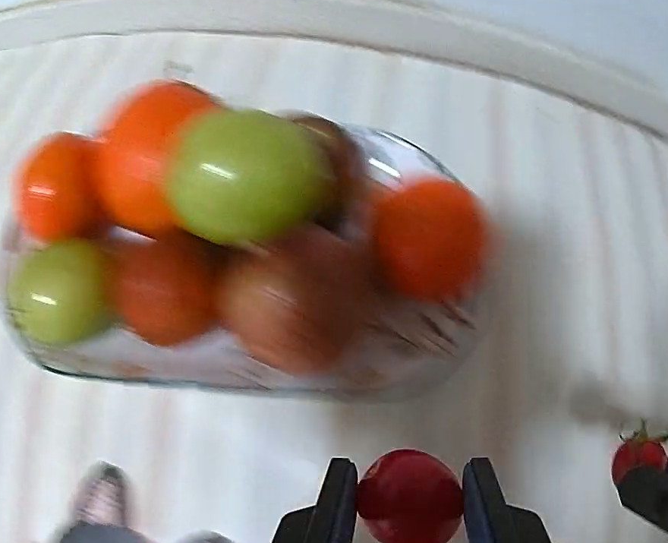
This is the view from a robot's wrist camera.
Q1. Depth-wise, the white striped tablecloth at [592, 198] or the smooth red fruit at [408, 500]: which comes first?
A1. the smooth red fruit

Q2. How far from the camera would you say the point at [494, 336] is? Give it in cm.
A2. 25.6 cm

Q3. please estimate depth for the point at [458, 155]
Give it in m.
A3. 0.309 m

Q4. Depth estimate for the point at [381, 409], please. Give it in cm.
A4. 23.4 cm

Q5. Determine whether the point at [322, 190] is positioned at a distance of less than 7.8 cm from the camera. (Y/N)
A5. N

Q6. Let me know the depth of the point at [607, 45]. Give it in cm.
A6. 30.5 cm

